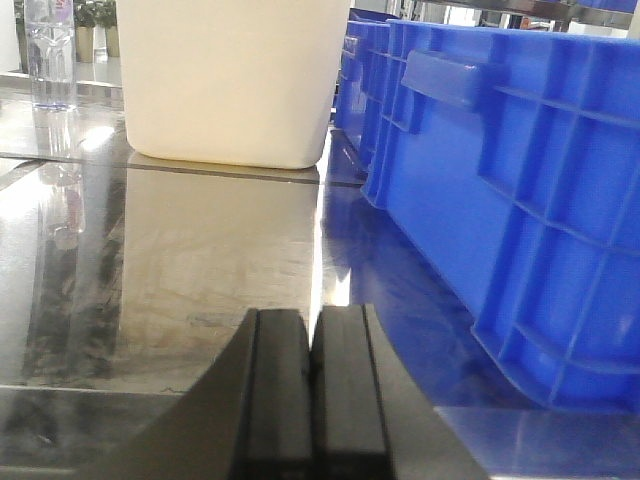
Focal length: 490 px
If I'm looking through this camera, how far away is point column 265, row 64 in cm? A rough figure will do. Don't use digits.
fifty centimetres
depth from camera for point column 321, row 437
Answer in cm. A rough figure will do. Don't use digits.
seven centimetres
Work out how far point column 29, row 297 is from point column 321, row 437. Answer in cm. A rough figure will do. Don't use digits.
twenty-six centimetres
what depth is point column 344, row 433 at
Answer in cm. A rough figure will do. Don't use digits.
seven centimetres
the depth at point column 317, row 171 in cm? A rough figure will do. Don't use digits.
fifty-seven centimetres
